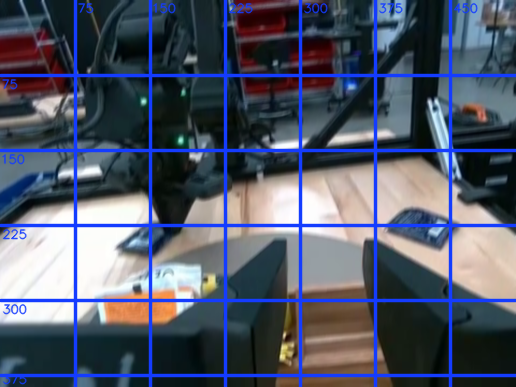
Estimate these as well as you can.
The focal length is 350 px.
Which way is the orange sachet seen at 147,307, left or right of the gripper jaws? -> left
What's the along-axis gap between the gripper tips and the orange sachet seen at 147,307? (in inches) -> 4.7 inches
